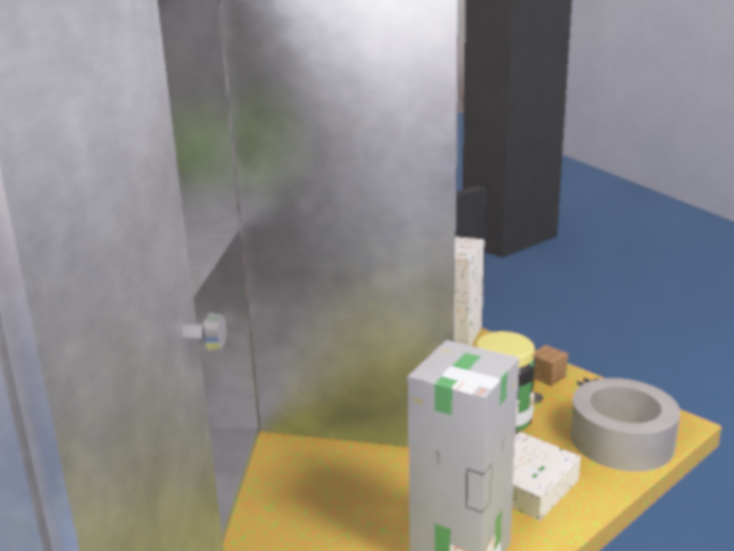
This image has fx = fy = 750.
* **proximity winner the block at [550, 366] vs pixel [282, 118]:** Pixel [282, 118].
* **the box at [540, 475] distance from lens:** 0.76m.
* **measured depth of pixel [706, 302]:** 2.62m.
* **nearer item, pixel [204, 440] vs pixel [275, 199]:** Pixel [204, 440].
* **pixel [466, 278]/pixel [221, 464] closer to camera:** Pixel [221, 464].
* **estimated depth of pixel [402, 157]:** 0.73m.
